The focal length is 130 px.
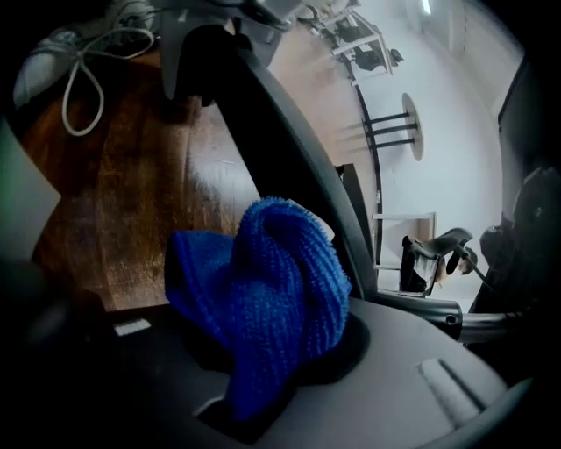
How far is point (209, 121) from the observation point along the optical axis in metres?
0.147

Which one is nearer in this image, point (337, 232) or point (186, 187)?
point (337, 232)

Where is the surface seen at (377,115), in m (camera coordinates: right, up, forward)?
(1.595, 1.712, 1.501)

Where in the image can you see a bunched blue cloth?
(263, 297)

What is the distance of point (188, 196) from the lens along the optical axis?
13.9 centimetres

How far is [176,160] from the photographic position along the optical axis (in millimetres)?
125

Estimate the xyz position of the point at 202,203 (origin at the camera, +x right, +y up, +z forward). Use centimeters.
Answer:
(-9.5, 2.2, 15.2)

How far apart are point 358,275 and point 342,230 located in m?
0.034

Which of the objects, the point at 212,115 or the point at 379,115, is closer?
the point at 212,115

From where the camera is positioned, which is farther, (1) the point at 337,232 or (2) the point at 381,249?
(2) the point at 381,249

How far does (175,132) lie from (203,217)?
0.113m

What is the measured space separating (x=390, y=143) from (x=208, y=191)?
262.4cm

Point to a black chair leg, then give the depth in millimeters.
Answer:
(280, 149), 68 millimeters

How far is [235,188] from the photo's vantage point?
0.602 feet

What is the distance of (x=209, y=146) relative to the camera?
15.2 centimetres

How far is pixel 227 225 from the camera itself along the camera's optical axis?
0.577 ft

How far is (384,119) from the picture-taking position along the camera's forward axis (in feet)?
4.685

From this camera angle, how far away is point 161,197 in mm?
117

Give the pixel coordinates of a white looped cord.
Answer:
(74, 112)
